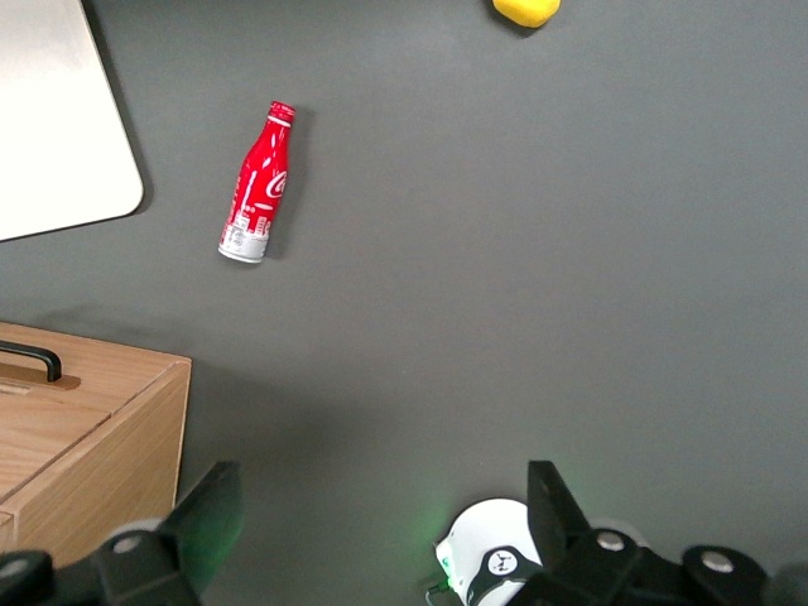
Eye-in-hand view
Operator: How big is the bottle along its longest side? In cm, please.
Robot: roughly 19.2 centimetres
Operator: Does the bottle surpass 11 centimetres in width?
Robot: no
